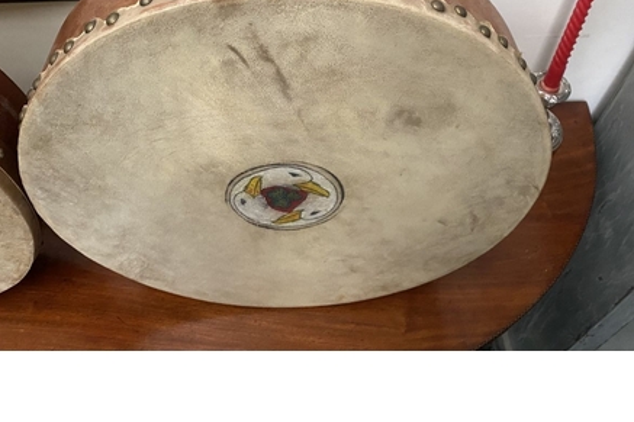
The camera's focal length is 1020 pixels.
<question>Which object lies further away from the lens, the large bodhran drum at (285, 118) or the red twisted candle at (579, 13)?
(a) the red twisted candle (b) the large bodhran drum</question>
<answer>a</answer>
<question>How far back from the lens is the point at (472, 83)?
(a) 88.3cm (b) 201.4cm (c) 133.3cm (d) 58.4cm</question>
<answer>a</answer>
<question>Estimate depth: the point at (546, 29).
(a) 223.8cm (b) 119.7cm</question>
<answer>b</answer>
<question>How far are the red twisted candle at (579, 13) and the large bodhran drum at (285, 118) from each other?
(a) 23.0cm (b) 35.3cm (c) 15.0cm</question>
<answer>b</answer>
<question>Which is closest to the camera between the point at (113, 87) and the point at (614, 286)?
(a) the point at (614, 286) (b) the point at (113, 87)</question>
<answer>b</answer>
